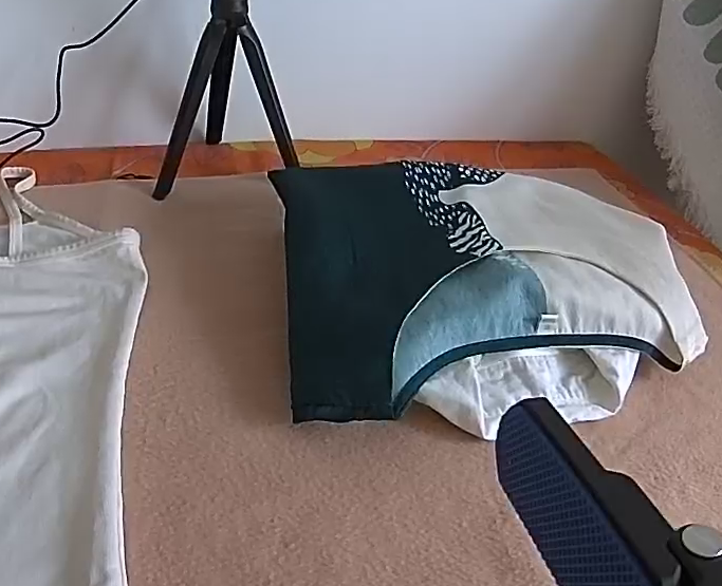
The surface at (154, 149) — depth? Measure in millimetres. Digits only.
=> 628
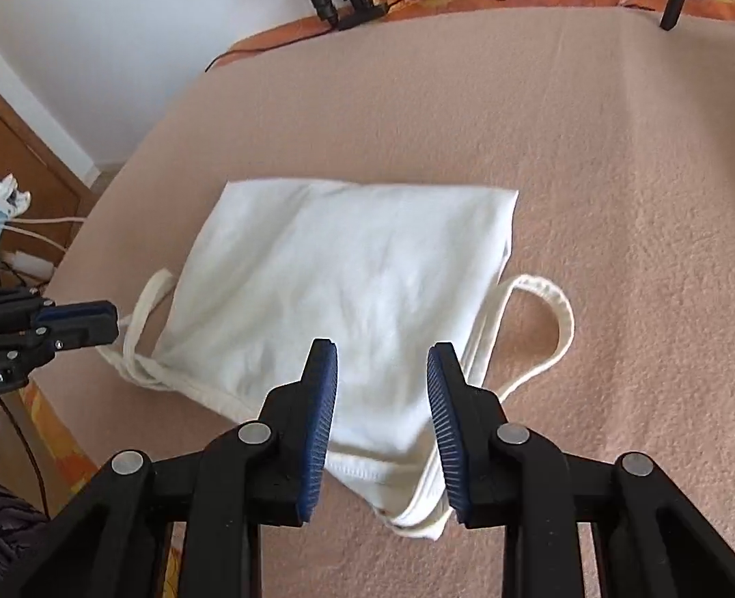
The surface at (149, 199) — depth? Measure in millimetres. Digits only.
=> 414
